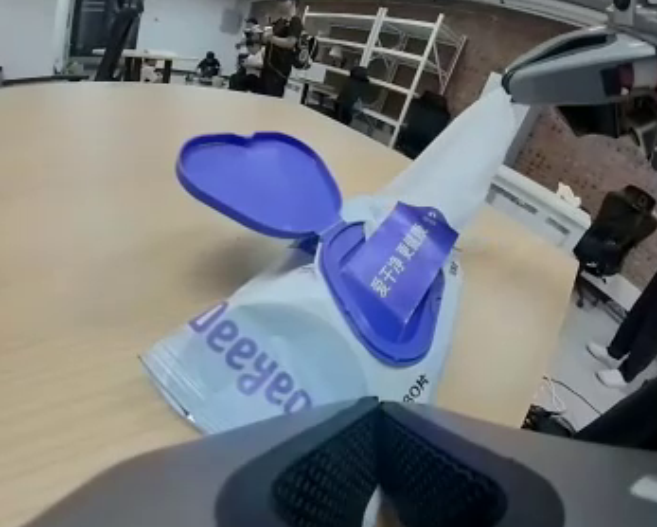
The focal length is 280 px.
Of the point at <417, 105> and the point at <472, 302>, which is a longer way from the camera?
The point at <417, 105>
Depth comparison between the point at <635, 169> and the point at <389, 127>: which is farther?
The point at <389, 127>
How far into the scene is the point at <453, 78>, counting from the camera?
3.24 metres
